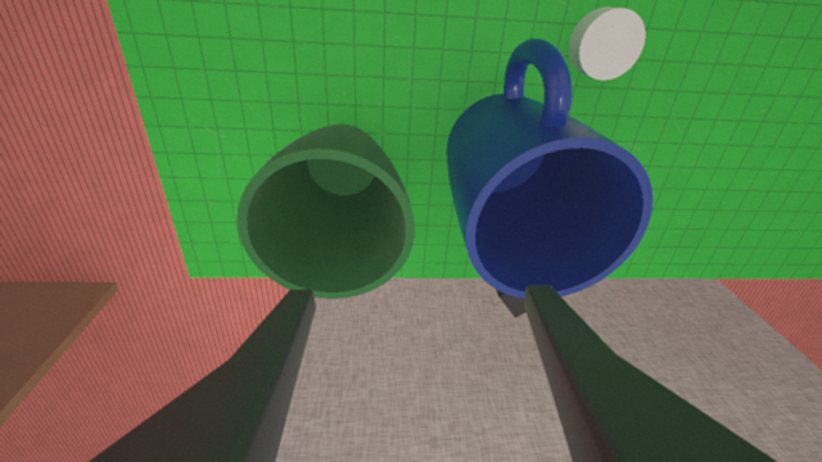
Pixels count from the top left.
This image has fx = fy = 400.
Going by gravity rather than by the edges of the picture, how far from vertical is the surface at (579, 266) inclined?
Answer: 0°
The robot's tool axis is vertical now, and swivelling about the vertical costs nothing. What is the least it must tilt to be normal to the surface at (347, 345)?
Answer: 90°
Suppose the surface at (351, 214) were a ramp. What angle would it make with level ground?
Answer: 77°
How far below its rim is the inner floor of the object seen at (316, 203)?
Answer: 8 centimeters
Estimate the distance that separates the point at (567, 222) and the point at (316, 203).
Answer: 14 centimeters
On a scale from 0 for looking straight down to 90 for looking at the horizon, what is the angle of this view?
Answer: 32°
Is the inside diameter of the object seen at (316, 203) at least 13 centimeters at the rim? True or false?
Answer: false
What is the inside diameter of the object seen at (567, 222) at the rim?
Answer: 7 centimeters
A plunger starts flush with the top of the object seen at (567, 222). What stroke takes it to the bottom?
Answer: 9 centimeters
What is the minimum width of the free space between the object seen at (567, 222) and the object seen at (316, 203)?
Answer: 2 centimeters
